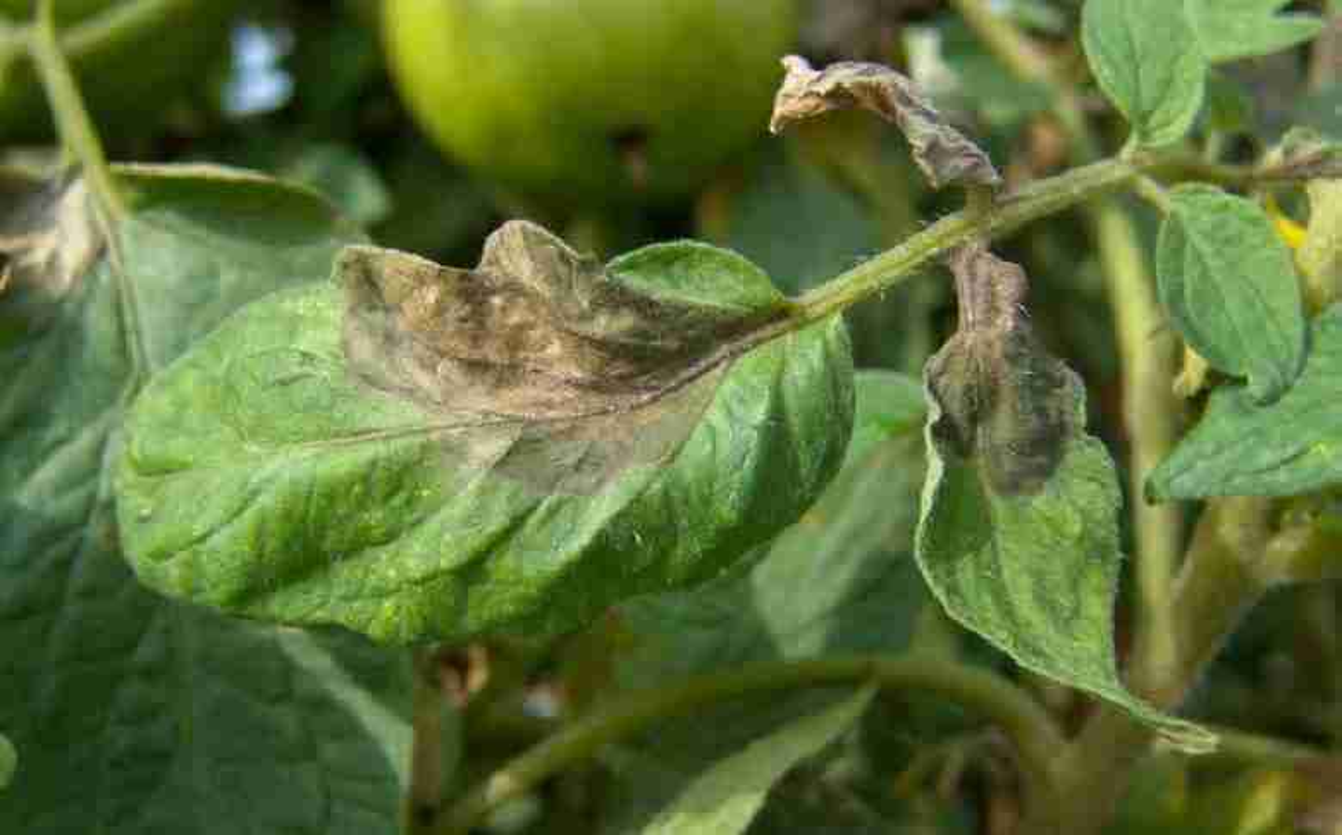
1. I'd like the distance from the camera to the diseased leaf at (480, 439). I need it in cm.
The diseased leaf at (480, 439) sits about 27.5 cm away.
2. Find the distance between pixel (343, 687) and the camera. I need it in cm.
31.7 cm from the camera.
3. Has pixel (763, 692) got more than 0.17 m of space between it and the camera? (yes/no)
yes
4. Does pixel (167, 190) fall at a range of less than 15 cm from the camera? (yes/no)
no
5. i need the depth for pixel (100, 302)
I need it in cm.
Its depth is about 34.7 cm.
